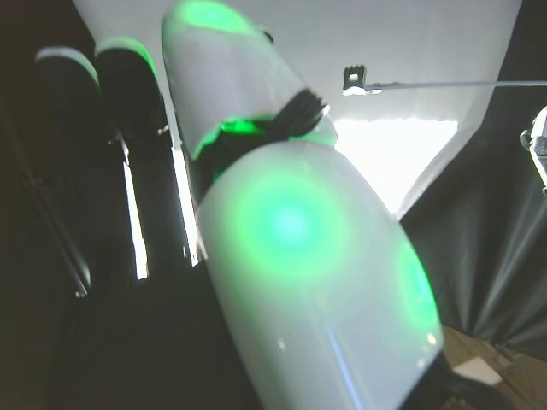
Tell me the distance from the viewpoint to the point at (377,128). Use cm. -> Roughly 38.7 centimetres.
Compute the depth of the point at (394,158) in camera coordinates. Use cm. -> Roughly 45.7 centimetres.
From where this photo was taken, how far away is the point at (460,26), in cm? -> Roughly 32.8 centimetres.
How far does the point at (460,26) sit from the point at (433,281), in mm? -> Roughly 645 millimetres.
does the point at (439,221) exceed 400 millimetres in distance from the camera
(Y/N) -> Y.
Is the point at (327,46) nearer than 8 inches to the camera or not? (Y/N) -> N.
